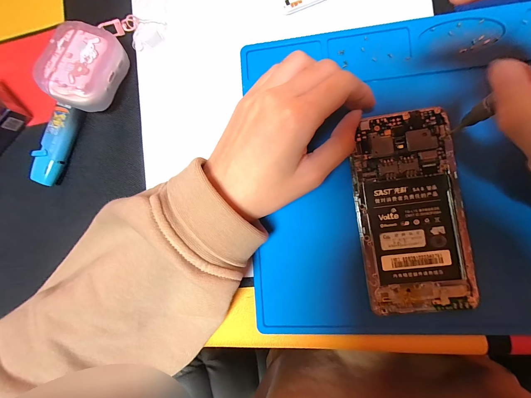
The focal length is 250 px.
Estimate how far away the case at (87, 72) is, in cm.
20.5
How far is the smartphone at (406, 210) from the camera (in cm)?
18.0
